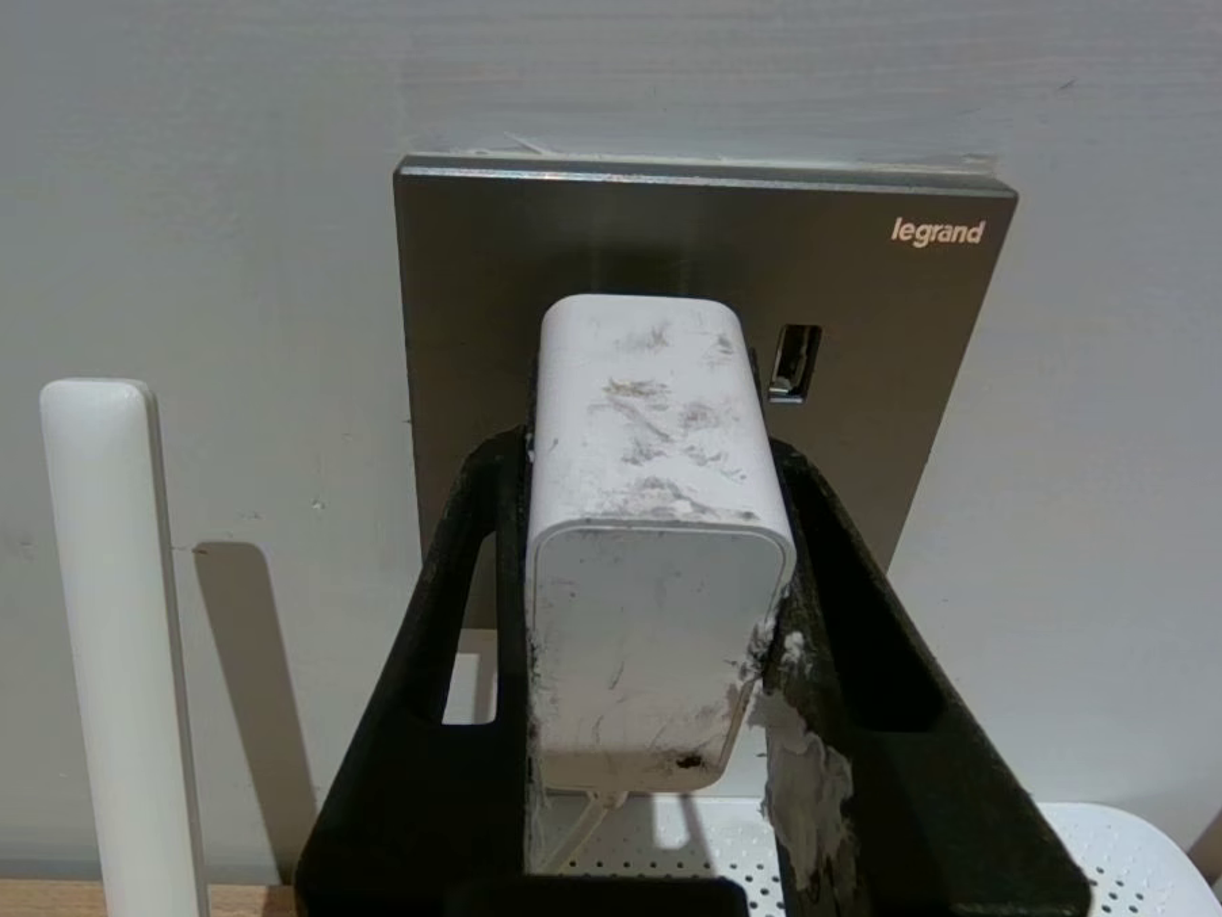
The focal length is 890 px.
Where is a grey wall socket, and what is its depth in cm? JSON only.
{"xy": [909, 351], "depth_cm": 13.9}
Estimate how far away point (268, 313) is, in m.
0.14
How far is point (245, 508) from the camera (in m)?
0.16
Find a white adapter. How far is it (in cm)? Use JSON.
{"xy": [655, 568], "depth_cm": 10.0}
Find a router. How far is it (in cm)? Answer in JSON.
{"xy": [1129, 867], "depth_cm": 20.7}
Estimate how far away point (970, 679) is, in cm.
19.2
